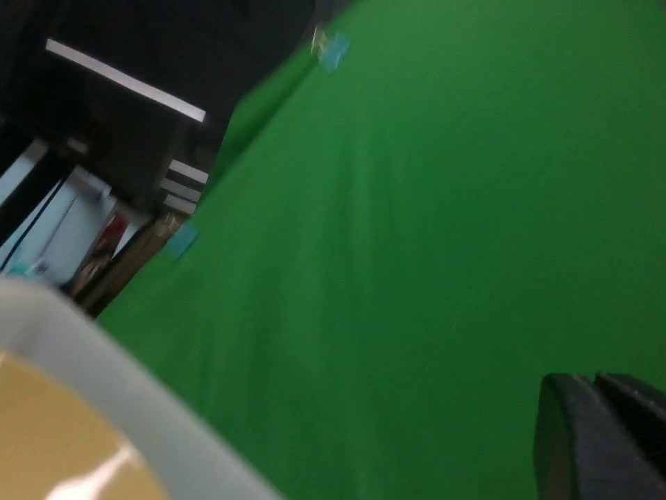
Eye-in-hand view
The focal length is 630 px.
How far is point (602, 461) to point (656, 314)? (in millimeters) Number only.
632

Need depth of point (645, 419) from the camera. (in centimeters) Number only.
10

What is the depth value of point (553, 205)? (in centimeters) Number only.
65

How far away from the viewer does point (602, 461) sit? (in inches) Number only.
3

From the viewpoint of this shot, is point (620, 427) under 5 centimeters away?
No

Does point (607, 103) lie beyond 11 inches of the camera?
Yes

